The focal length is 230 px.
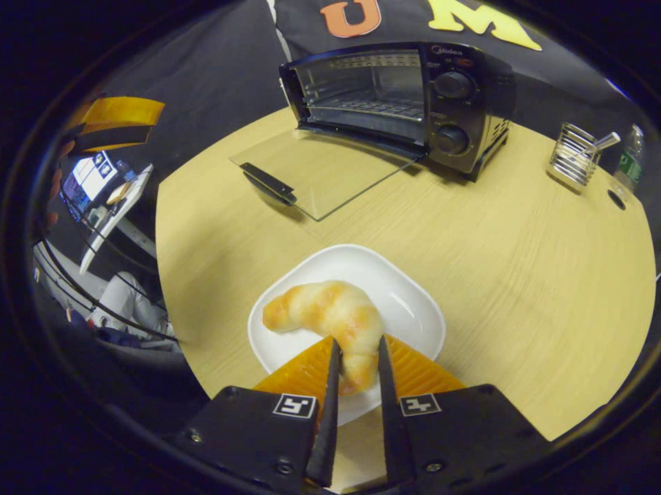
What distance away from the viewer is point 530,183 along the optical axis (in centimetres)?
20.2

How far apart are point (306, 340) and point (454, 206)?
0.218 metres

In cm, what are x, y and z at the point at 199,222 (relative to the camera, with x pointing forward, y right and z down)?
(33.4, -23.1, -5.0)

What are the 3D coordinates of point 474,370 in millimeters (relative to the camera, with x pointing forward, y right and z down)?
(117, 107, 108)

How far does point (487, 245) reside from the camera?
0.579 ft

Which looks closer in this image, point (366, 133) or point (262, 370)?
point (262, 370)

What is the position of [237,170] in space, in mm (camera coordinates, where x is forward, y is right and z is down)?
(413, -202, -183)

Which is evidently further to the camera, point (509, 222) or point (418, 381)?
point (509, 222)

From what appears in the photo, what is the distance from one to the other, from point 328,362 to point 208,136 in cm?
84.8

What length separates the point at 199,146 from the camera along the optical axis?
0.607 meters

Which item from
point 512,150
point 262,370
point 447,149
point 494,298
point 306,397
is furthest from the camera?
point 512,150

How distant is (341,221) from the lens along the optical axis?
0.244 meters

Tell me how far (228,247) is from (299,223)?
0.342 ft

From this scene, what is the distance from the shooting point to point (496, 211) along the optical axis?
195 millimetres

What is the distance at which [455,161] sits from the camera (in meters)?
0.212

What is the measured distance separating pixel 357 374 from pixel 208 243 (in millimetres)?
282

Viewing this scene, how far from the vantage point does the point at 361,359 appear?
0.119 m

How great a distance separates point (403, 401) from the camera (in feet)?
0.201

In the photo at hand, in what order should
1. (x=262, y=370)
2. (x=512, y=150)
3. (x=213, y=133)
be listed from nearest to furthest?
(x=262, y=370)
(x=512, y=150)
(x=213, y=133)

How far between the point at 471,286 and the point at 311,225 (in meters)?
0.184

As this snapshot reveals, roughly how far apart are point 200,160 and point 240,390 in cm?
73.4

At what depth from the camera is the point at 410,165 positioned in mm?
275
